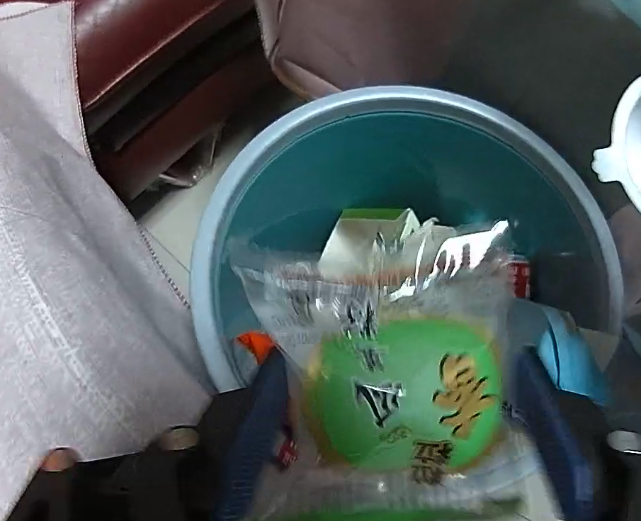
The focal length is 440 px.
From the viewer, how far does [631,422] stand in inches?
15.05

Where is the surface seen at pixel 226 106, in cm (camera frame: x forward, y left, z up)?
(59.9, 14.3, 22.0)

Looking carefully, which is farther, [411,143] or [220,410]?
[411,143]

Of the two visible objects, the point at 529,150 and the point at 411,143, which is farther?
the point at 411,143

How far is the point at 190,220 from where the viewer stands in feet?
2.287

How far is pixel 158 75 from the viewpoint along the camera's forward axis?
0.442m

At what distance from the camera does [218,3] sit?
414 mm

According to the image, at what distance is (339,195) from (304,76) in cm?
10.0

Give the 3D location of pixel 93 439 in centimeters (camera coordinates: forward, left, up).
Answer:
(12.1, 7.7, -5.8)

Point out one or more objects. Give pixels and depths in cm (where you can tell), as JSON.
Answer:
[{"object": "green snack wrapper", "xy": [405, 397]}, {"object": "blue bin", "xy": [412, 106], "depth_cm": 25.1}]

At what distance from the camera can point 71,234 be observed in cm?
18.2

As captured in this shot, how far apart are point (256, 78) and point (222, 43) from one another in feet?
0.382

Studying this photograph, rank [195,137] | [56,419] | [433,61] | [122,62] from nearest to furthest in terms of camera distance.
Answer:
1. [56,419]
2. [433,61]
3. [122,62]
4. [195,137]

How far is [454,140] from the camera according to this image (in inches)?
10.49

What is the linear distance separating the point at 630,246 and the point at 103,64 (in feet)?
1.524

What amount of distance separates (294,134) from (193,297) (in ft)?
0.349

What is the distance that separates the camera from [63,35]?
1.049 ft

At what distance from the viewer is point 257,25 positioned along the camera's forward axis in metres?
0.512
